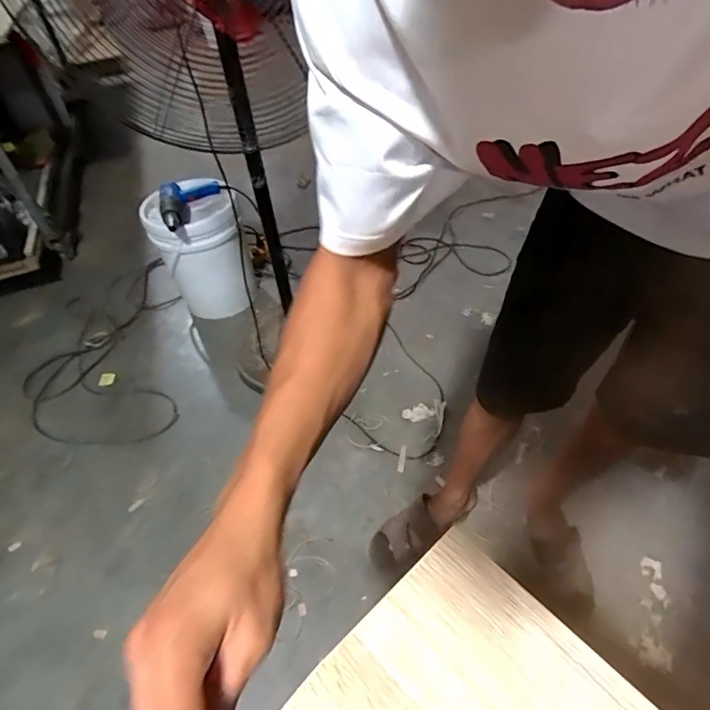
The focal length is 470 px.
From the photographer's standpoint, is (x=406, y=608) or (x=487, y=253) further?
(x=487, y=253)

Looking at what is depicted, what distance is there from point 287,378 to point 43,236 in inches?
94.49

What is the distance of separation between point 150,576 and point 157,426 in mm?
461

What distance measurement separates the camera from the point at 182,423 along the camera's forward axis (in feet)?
4.708

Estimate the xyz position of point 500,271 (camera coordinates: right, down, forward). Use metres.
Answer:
(0.536, -0.308, 1.743)

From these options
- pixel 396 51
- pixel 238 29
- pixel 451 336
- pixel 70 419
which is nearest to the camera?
pixel 396 51

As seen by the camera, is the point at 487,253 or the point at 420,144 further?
the point at 487,253

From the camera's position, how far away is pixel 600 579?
38.73 inches

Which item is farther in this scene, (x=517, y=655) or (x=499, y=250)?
(x=499, y=250)

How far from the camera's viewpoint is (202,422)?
1437 mm

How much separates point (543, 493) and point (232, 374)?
0.961 metres

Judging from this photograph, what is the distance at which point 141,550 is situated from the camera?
112.0cm

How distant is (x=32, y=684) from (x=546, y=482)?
3.791 feet

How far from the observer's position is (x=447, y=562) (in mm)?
268

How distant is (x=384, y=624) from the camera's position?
25.0cm

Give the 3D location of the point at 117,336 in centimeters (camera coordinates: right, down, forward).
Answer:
(-89.5, -6.8, 178.7)

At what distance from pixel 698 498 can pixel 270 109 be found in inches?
52.65

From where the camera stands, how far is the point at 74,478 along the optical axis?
1.291 metres

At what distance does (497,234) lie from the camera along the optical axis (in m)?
1.741

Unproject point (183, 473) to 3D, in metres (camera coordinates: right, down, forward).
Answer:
(-0.469, 0.326, 1.299)

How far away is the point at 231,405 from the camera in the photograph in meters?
1.447

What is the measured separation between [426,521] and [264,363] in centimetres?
68.5

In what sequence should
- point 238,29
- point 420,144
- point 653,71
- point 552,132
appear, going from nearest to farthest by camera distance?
point 653,71 → point 552,132 → point 420,144 → point 238,29
